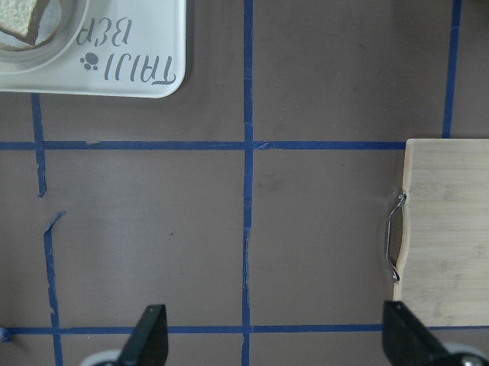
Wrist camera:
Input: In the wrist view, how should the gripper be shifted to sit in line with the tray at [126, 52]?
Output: left by 14.8 cm and up by 18.2 cm
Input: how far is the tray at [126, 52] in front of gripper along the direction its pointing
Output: 25.6 cm
